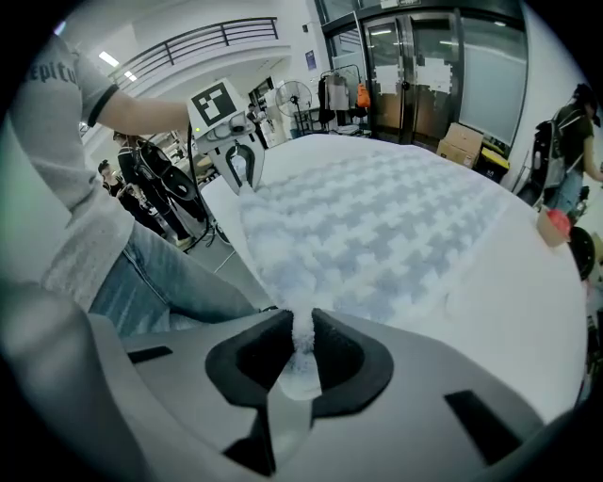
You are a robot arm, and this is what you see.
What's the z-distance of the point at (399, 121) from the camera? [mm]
about 1908mm
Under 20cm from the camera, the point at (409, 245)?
yes
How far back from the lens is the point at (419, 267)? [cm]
about 13.3cm
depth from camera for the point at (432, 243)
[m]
about 0.144m
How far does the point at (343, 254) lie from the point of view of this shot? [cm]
about 15.6cm
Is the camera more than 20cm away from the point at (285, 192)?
yes
